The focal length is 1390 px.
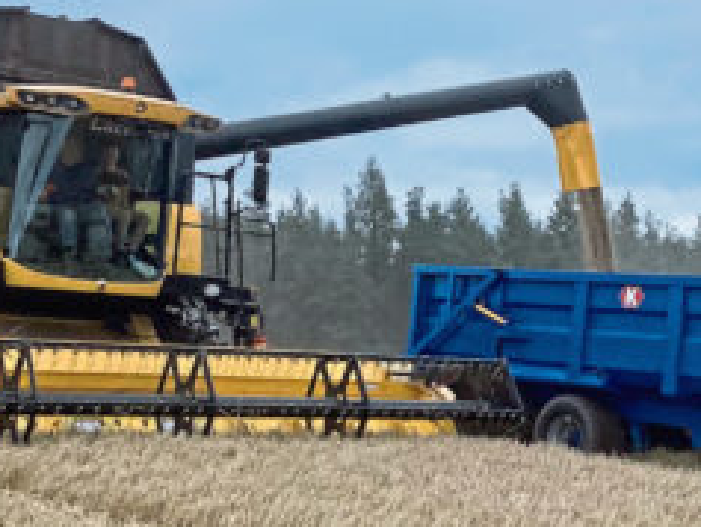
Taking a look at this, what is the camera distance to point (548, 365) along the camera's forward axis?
36.3 ft

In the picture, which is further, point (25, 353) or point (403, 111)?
point (403, 111)

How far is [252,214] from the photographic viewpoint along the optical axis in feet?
32.7

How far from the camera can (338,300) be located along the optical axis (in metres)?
53.9

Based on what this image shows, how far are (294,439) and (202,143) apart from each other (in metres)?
8.62

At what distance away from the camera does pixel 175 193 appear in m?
10.4

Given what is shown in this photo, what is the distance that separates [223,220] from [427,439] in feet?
8.58

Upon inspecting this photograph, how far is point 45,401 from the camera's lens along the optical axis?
8357mm

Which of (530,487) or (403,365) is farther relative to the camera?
(403,365)

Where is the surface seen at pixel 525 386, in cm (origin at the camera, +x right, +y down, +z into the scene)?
(144, 102, 1146)

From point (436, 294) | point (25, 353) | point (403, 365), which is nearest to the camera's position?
point (25, 353)

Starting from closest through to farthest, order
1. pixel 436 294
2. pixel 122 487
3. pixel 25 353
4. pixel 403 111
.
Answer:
pixel 122 487 → pixel 25 353 → pixel 436 294 → pixel 403 111

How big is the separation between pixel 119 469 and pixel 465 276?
5637 millimetres

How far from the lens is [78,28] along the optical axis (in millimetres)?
11070

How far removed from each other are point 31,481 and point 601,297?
206 inches

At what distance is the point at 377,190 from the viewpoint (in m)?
63.5

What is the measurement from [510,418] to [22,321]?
140 inches

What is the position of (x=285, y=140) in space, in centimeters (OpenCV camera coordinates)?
(-72, -140, 1625)

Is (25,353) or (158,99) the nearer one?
(25,353)

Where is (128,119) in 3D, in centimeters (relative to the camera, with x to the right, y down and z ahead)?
(-149, -97, 987)

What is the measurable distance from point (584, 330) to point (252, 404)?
2967 mm

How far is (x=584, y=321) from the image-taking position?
10.7 m

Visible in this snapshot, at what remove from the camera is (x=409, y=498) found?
6.26 m
